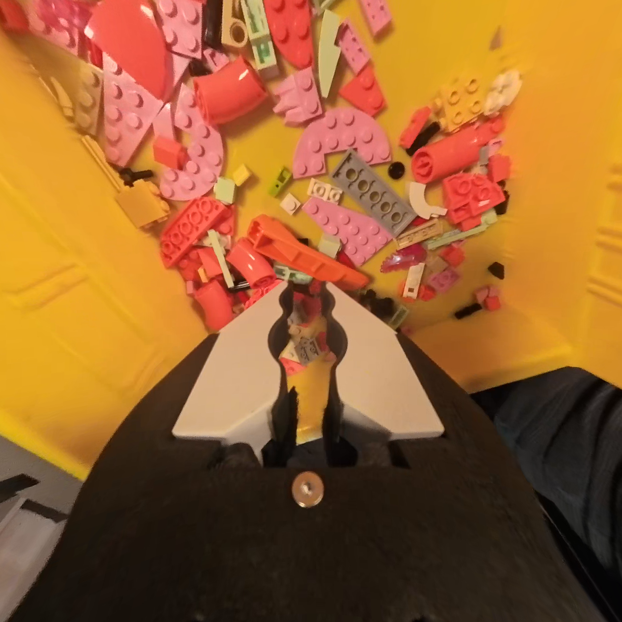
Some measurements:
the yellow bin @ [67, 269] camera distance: 9.5 cm
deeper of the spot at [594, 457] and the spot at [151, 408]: the spot at [594, 457]
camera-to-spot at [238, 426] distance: 6.4 cm
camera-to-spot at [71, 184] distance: 10.6 cm
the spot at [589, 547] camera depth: 26.3 cm
